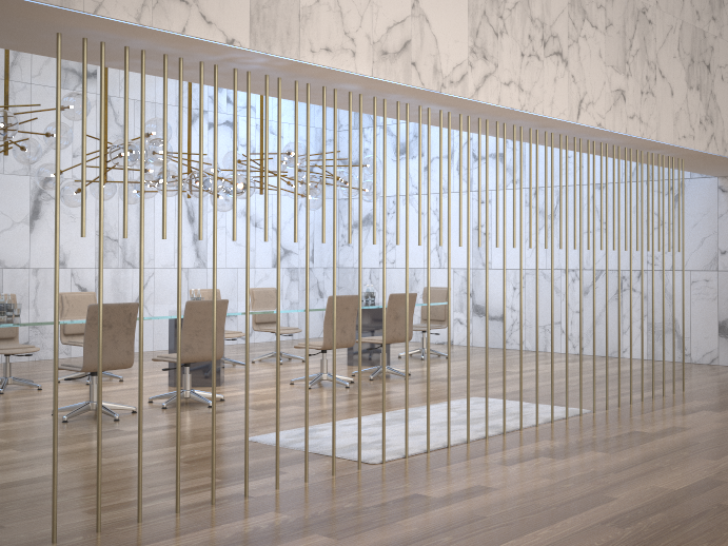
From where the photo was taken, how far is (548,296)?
14.1 m

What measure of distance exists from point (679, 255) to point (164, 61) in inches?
374

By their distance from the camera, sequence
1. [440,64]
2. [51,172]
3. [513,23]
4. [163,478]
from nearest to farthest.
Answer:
1. [163,478]
2. [440,64]
3. [513,23]
4. [51,172]

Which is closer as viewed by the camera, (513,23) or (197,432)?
(513,23)

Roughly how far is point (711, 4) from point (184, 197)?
8.21 metres

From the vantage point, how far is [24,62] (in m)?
12.5

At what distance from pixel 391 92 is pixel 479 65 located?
2.49 feet

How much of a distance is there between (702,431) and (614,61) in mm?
3218

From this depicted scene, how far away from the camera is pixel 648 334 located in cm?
1304

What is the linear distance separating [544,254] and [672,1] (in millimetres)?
5699

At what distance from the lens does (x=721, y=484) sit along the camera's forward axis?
5.73m

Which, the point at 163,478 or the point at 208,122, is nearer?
the point at 163,478

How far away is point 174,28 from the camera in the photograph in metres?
4.66

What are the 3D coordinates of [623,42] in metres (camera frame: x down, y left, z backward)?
(-2.04, -2.30, -8.22)

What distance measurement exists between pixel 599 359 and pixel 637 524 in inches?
330

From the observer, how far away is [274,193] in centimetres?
1590

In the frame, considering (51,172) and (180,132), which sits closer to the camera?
(180,132)

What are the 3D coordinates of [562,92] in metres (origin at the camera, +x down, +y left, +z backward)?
(-1.45, -1.59, -7.45)

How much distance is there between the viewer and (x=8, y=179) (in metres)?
12.4

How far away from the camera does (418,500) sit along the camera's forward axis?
17.5 ft

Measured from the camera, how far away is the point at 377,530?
474 centimetres

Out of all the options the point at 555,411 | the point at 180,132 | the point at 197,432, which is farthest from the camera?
the point at 555,411

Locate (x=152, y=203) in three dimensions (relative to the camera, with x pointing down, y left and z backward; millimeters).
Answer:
(-1042, 3191, -14083)
